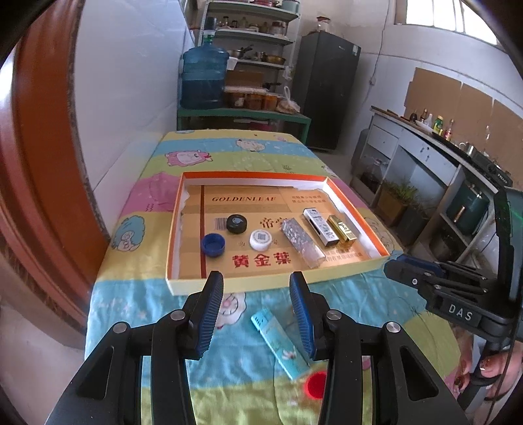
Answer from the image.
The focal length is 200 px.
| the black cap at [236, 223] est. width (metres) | 0.030 |
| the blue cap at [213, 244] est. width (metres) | 0.031 |
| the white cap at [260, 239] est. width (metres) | 0.029 |
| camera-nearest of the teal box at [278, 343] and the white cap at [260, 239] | teal box |
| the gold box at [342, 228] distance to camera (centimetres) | 31.0 |
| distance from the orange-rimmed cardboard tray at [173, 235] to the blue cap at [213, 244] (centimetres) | 5.4 |
